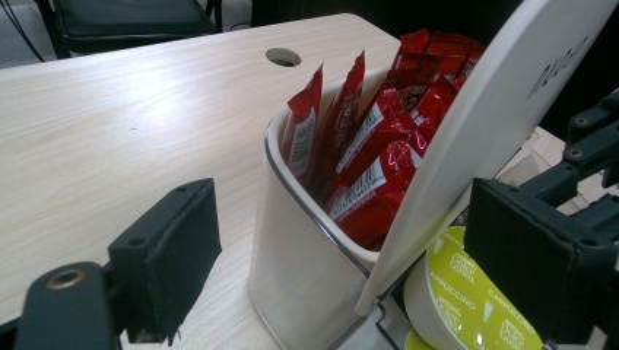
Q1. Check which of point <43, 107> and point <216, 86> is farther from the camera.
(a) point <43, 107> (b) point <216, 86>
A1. (b) point <216, 86>

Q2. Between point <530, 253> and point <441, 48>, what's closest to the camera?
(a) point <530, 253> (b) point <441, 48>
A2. (a) point <530, 253>

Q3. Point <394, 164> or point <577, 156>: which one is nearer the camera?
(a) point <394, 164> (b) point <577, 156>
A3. (a) point <394, 164>

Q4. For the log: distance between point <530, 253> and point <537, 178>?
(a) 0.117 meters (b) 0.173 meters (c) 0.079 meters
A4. (a) 0.117 meters

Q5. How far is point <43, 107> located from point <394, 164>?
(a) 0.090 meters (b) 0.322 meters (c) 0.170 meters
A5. (b) 0.322 meters

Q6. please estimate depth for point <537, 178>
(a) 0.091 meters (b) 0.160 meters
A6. (b) 0.160 meters

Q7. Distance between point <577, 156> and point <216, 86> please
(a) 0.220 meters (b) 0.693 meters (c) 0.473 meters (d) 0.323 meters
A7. (d) 0.323 meters

